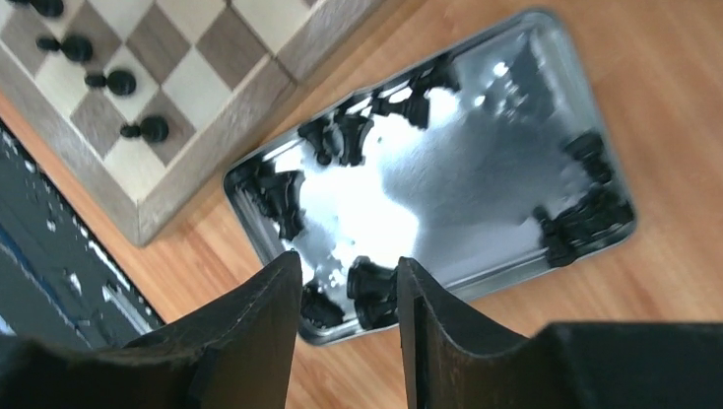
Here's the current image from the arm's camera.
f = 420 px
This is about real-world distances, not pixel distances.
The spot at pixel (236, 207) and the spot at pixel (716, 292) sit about 254 mm from each other.
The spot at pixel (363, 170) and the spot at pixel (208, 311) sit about 149 mm from each other.
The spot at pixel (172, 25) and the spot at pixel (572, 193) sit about 219 mm from each other.
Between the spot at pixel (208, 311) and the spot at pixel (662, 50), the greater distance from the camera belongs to the spot at pixel (662, 50).
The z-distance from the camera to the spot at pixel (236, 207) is 246 mm.
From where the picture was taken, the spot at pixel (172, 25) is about 216 mm away.
